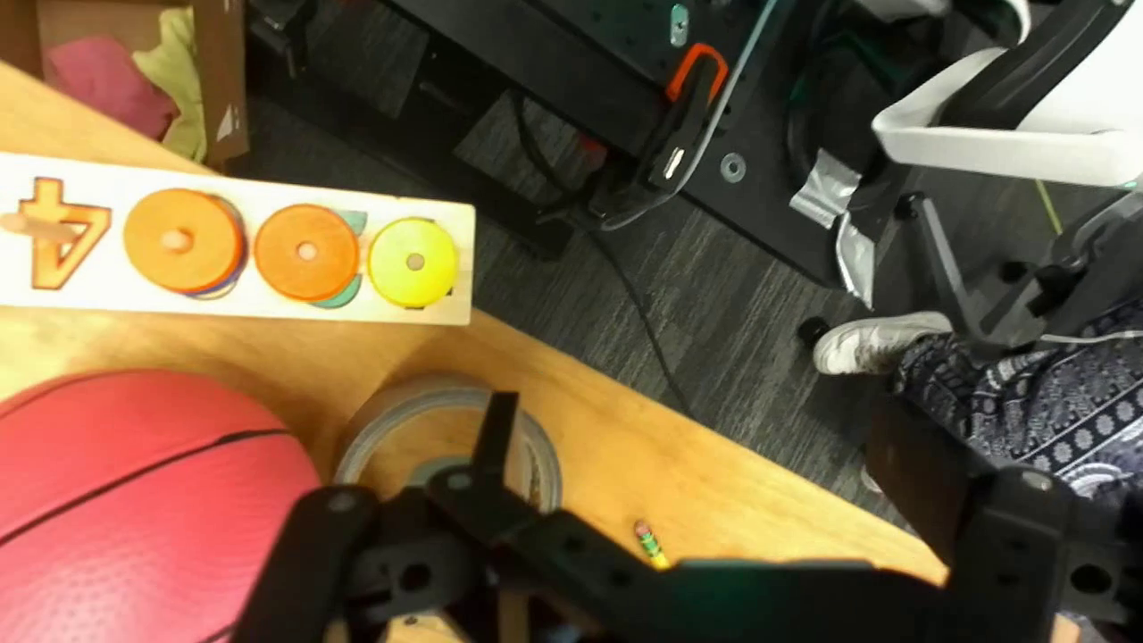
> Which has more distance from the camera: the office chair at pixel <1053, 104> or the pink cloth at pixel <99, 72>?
The pink cloth, I'd say.
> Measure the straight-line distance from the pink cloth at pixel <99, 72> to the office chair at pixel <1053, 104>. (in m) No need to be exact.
The distance is about 1.15 meters.
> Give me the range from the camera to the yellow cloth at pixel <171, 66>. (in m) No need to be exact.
0.97 meters or so.
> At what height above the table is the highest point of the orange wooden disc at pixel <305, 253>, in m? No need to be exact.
Its top is 0.03 meters up.
